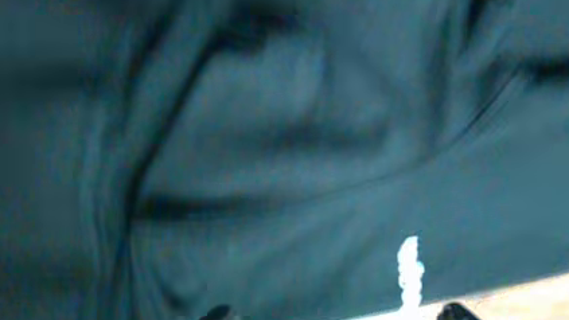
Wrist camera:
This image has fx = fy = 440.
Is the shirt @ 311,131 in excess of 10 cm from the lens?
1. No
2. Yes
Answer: 2
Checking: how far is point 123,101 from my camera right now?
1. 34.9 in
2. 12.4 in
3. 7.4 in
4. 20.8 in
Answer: 3
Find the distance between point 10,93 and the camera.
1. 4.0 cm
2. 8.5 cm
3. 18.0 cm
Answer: 3
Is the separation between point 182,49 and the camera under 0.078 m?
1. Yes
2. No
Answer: 2
